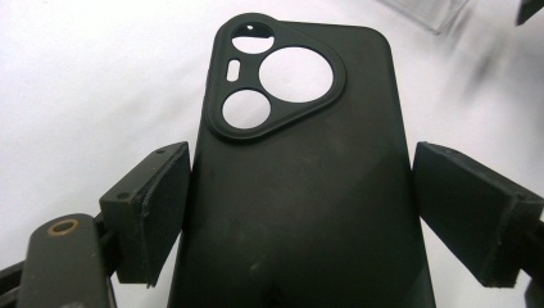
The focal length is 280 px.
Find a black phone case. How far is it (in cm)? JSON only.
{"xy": [303, 238], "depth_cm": 7.7}
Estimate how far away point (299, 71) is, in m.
0.223
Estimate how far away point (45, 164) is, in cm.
15.0
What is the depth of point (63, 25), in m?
0.196
